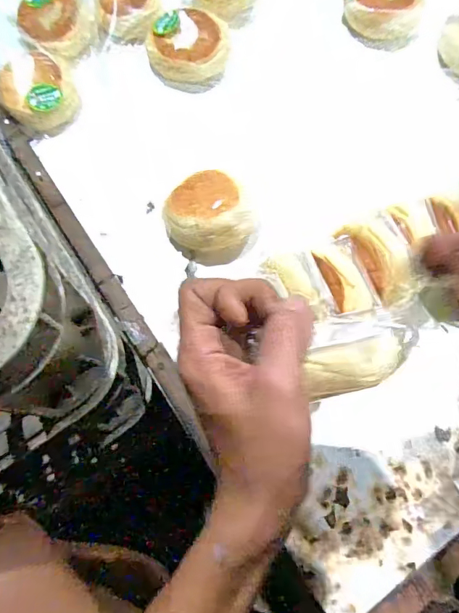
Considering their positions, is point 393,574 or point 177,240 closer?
point 393,574

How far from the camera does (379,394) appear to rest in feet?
1.421

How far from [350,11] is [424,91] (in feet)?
0.440

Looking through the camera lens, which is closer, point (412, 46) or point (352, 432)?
point (352, 432)

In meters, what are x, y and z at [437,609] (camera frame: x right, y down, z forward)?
(0.165, 0.239, 0.364)

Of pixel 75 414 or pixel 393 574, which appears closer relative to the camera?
pixel 75 414

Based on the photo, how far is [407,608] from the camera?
14.55 inches

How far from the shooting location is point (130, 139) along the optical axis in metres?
0.553

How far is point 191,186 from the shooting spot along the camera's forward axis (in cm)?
47.4

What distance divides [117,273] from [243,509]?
1.040 feet

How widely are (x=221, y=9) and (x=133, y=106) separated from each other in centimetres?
16.4

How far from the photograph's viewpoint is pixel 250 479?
21.3 centimetres

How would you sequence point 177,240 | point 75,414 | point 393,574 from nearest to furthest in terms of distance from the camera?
point 75,414
point 393,574
point 177,240

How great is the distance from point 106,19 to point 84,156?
7.00 inches

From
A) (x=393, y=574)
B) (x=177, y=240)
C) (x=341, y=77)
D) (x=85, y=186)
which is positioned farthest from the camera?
(x=341, y=77)

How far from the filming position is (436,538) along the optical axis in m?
0.389

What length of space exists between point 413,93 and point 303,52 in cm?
14.9

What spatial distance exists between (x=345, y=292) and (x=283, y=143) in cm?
28.3

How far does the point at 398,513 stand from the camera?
1.303ft

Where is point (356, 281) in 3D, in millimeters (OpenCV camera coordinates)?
(108, -21, 385)

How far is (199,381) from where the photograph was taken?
224 mm

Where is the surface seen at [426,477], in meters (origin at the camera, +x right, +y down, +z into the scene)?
(0.174, 0.152, 0.405)

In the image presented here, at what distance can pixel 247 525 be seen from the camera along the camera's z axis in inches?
8.28
